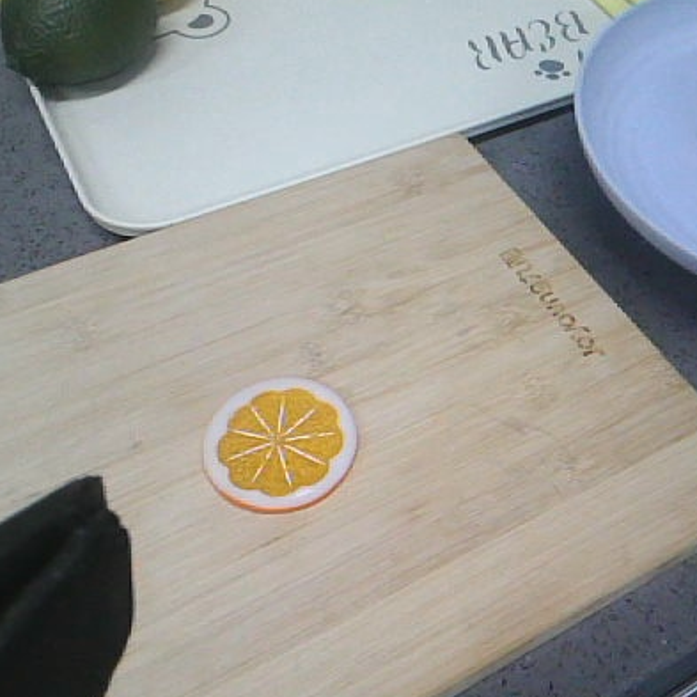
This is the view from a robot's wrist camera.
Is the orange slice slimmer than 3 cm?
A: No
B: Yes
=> A
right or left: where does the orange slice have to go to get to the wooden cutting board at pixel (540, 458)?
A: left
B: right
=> B
